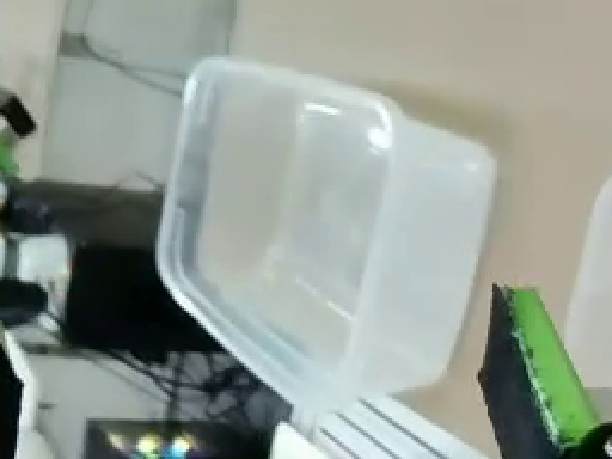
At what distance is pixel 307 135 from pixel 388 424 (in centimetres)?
31.2

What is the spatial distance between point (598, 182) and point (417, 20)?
23.0cm

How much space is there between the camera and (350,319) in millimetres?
700

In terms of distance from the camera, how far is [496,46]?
57.3 centimetres

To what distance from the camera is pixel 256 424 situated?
8.215 ft

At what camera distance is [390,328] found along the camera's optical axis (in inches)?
22.83

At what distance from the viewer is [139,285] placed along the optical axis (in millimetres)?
2066

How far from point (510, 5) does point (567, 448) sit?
0.502 metres

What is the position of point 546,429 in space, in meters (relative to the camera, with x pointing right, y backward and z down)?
(0.032, -0.112, 0.027)

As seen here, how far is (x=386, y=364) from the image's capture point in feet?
1.940

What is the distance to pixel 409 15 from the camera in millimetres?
662

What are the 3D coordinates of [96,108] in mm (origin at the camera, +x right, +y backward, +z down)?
(-654, -2645, -373)

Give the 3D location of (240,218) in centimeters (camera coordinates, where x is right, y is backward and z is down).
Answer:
(-6.7, -88.4, -1.1)

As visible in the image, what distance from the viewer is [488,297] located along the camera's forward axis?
1.845 feet

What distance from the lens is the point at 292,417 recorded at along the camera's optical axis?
3.361ft
